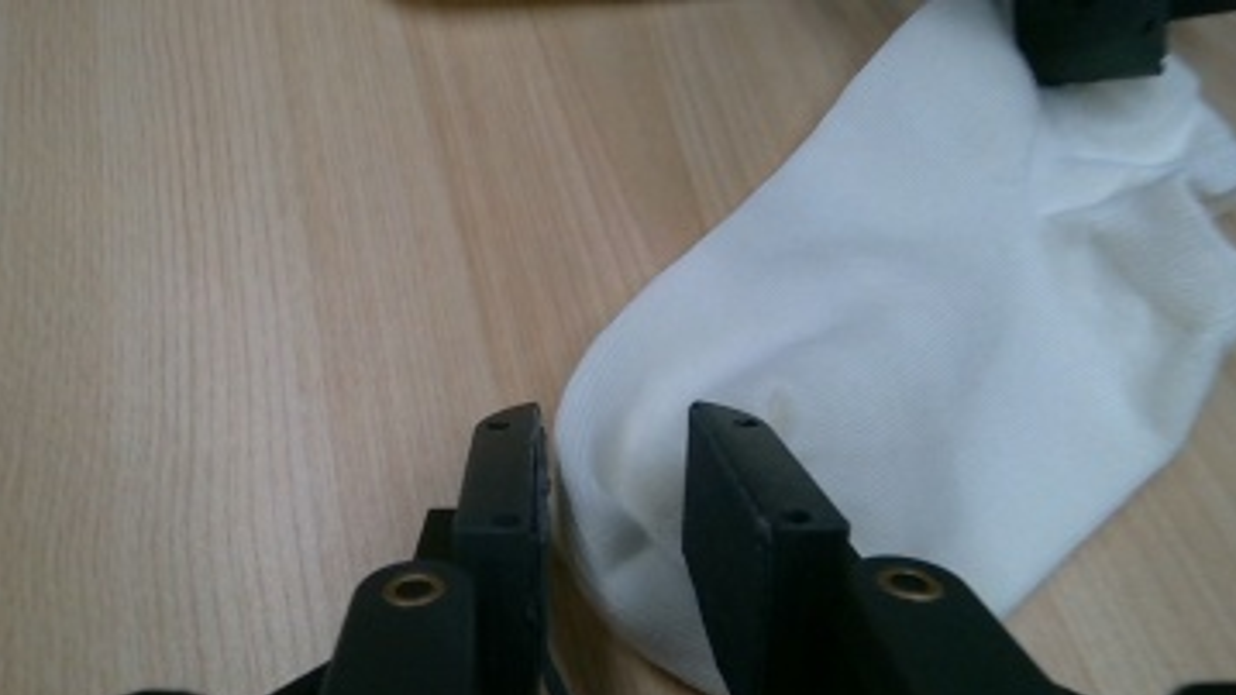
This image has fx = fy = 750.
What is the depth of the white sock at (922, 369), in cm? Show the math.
Actual size ≈ 7.5 cm
Endpoints: (752, 201), (1088, 532)
Size in pixels = √((1088 - 752)² + (532 - 201)²) = 472 px
Distance = focal length · actual size / size in pixels = 750 · 7.5 / 472 = 11.9 cm
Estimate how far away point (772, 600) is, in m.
0.070
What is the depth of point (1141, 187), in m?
0.144
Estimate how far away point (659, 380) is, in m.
0.112
